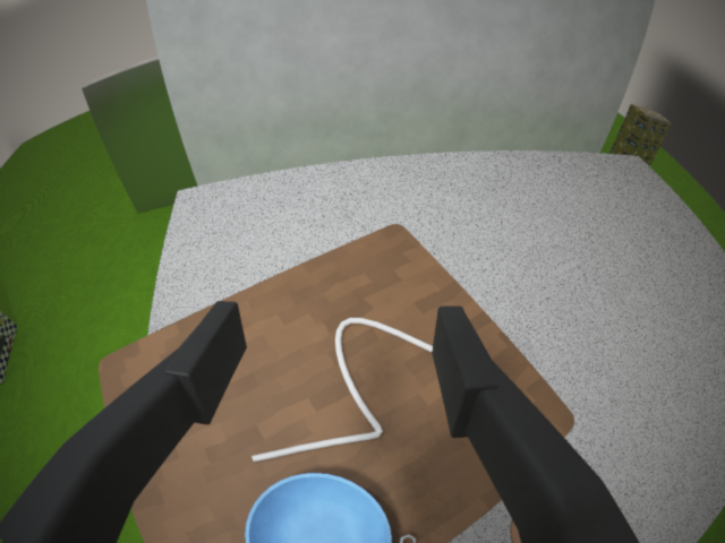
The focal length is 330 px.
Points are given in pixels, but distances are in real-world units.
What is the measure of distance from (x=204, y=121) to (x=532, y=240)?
1.997 ft

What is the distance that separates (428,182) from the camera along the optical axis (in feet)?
1.64

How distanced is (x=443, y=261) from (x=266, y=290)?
21.5 centimetres

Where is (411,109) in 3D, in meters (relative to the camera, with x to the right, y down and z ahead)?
(0.103, -0.340, 0.625)

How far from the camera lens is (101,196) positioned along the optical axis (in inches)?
71.37

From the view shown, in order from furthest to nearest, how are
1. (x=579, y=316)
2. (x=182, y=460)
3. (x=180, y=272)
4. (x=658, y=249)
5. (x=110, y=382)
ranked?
(x=658, y=249) → (x=180, y=272) → (x=579, y=316) → (x=110, y=382) → (x=182, y=460)

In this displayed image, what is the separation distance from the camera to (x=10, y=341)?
1.04m

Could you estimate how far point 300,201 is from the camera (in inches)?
18.30

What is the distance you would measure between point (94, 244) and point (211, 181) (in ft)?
5.09

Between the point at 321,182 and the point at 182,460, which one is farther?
the point at 321,182

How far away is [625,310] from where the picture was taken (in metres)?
0.35

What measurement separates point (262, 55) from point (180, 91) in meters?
0.16

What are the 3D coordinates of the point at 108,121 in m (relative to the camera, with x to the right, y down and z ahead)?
(-1.286, -0.759, 1.190)

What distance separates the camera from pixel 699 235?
0.47 meters

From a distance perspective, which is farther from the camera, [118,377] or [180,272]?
[180,272]

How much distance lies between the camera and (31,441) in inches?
30.88

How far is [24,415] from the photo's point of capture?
847 mm

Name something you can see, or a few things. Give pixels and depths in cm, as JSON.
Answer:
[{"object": "nut", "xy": [407, 535], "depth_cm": 20.7}, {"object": "bowl", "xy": [316, 513], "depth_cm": 22.1}]
